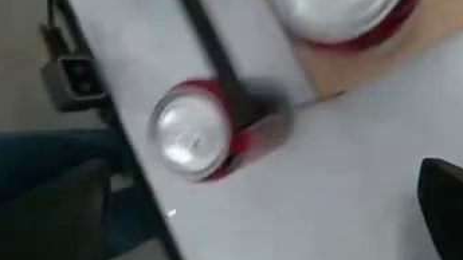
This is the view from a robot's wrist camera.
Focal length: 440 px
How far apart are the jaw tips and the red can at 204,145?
Roughly 14.5cm.
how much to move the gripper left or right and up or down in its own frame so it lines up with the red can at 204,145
Left 2.3cm, down 5.4cm.
